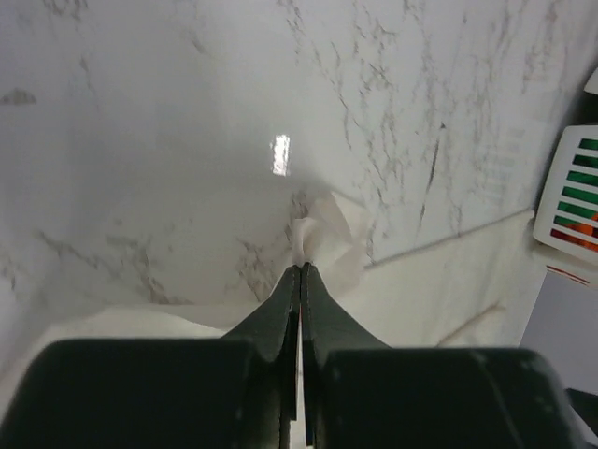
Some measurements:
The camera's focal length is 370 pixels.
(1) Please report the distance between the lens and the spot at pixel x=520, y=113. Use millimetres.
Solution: 411 millimetres
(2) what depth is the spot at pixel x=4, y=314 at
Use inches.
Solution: 6.1 inches
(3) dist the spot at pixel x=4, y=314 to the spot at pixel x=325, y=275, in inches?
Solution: 7.6 inches
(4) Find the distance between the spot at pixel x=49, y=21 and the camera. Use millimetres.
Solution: 134 millimetres
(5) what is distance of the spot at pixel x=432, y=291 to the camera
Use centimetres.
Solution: 41.7 centimetres
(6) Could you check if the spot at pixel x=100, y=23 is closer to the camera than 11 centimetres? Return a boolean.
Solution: false
